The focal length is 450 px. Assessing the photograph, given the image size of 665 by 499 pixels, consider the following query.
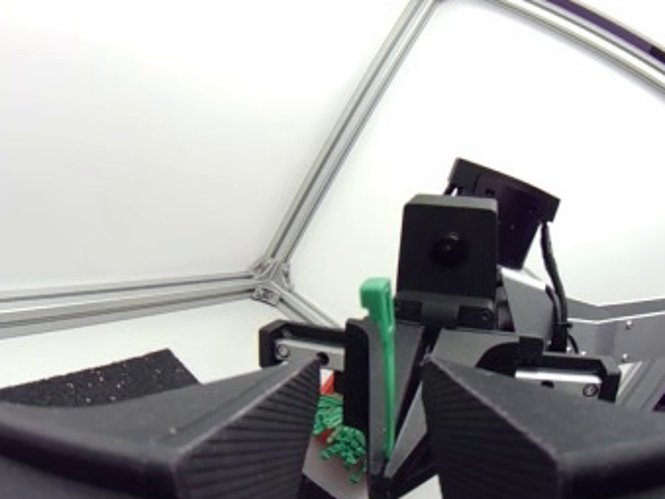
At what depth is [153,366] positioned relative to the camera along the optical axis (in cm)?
51.2

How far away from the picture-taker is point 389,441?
0.366 feet

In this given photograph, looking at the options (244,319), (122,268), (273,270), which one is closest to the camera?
(122,268)

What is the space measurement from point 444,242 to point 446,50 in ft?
2.366

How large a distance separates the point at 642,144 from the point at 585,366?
685 mm

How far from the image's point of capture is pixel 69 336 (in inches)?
18.91

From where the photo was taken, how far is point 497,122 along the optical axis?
746mm

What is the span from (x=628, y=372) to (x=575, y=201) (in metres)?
0.323

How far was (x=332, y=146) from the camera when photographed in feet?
2.783

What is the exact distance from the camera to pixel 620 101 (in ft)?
2.124

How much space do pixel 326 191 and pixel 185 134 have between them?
0.379 meters

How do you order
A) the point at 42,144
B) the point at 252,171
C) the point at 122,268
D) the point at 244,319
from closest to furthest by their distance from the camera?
the point at 42,144
the point at 122,268
the point at 252,171
the point at 244,319

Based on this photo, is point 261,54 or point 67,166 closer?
point 67,166

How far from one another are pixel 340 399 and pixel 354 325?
398 mm

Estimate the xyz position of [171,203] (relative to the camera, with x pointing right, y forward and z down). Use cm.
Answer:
(-23.3, 61.2, -6.6)

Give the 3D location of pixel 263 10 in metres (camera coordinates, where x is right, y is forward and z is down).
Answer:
(-0.097, 0.531, -0.317)

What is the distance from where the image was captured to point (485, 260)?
190 mm

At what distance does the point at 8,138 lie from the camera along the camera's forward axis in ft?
1.138

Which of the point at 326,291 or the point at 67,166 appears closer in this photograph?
the point at 67,166

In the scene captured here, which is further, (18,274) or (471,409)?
(18,274)

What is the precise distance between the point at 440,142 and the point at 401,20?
0.263 m

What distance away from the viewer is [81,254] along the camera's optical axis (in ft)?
1.690

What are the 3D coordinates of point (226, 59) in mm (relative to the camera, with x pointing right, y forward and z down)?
(-143, 538, -248)
